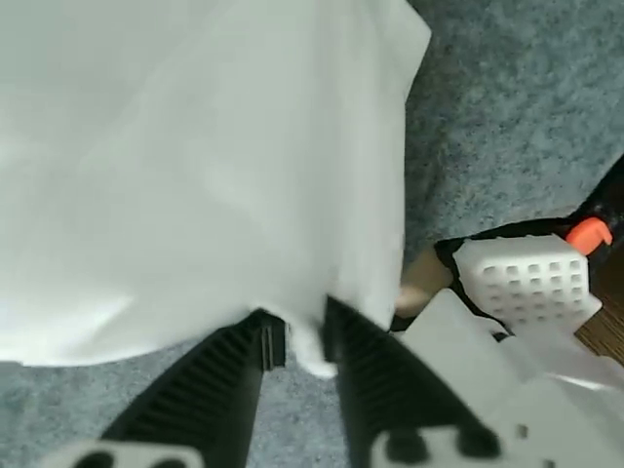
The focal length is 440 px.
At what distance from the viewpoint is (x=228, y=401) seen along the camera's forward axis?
0.362 feet

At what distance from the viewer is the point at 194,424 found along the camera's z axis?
0.10 m

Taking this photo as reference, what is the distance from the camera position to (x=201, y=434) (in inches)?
3.95

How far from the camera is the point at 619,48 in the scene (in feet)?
0.52

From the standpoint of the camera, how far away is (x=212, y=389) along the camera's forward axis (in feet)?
0.37

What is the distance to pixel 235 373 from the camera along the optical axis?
118mm

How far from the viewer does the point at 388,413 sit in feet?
0.34

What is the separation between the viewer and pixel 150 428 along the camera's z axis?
100 millimetres
